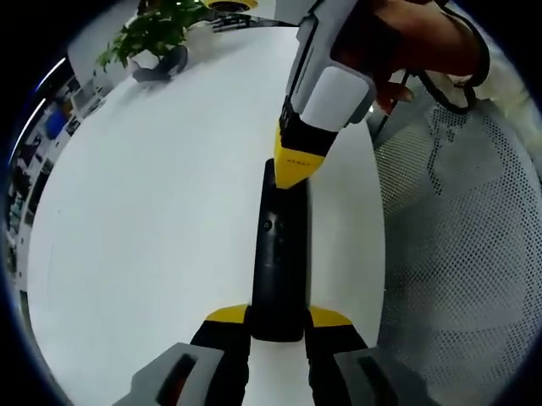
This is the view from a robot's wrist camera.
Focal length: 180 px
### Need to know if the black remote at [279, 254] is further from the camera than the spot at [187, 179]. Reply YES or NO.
NO

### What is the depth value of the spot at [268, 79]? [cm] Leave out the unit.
25.7

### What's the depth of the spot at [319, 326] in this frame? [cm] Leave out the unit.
8.2

